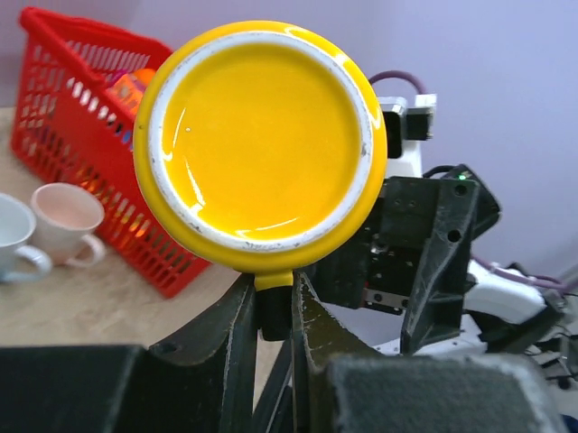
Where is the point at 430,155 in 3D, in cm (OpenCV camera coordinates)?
(26.8, -12.6, 69.3)

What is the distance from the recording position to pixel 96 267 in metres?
0.551

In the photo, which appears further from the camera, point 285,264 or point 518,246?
point 518,246

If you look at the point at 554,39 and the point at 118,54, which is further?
the point at 118,54

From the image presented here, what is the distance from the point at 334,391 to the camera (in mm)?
33

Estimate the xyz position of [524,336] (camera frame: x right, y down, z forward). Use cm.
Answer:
(31.0, 15.9, 47.1)

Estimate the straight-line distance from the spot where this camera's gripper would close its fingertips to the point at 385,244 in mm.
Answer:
132

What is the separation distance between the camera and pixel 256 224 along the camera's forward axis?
4.21 inches

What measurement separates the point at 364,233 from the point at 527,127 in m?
0.552

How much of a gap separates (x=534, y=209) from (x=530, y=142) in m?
0.131

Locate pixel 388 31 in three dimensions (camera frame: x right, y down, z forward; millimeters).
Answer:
(172, -345, 639)

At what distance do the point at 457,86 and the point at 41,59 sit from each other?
2.231 feet

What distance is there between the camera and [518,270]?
1.613 feet

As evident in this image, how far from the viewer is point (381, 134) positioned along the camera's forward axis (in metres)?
0.107

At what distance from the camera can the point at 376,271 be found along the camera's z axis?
0.865ft

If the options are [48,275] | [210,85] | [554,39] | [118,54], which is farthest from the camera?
[118,54]

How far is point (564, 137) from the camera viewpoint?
623 mm

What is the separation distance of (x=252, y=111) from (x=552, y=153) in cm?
72.3

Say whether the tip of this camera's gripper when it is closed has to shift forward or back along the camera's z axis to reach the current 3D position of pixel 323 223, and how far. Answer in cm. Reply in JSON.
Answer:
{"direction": "back", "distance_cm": 4.2}

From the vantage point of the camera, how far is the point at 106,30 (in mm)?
597

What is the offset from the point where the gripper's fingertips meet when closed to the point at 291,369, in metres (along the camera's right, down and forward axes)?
(0.001, 0.264, 0.525)

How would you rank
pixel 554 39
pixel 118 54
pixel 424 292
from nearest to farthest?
pixel 424 292 < pixel 554 39 < pixel 118 54

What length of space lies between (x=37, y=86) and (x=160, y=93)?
57.8 centimetres

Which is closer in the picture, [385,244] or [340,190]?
[340,190]

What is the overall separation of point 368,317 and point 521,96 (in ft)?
1.842

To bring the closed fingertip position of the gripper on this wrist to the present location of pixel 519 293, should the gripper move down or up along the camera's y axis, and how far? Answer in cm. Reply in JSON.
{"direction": "down", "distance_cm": 7.0}

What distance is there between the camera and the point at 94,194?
0.556m
